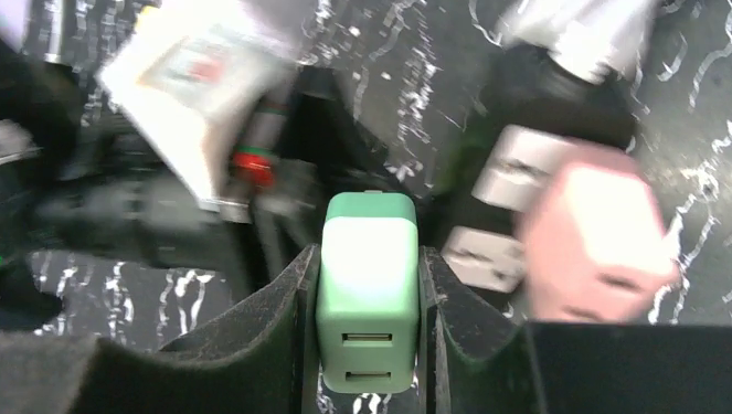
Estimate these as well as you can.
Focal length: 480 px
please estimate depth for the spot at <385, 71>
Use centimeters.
36.8 centimeters

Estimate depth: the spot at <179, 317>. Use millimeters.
489 millimeters

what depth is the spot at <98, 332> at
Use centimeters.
55.8 centimeters

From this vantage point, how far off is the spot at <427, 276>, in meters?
0.115 meters

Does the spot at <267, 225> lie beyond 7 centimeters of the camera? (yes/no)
yes

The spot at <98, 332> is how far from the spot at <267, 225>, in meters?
0.500 meters

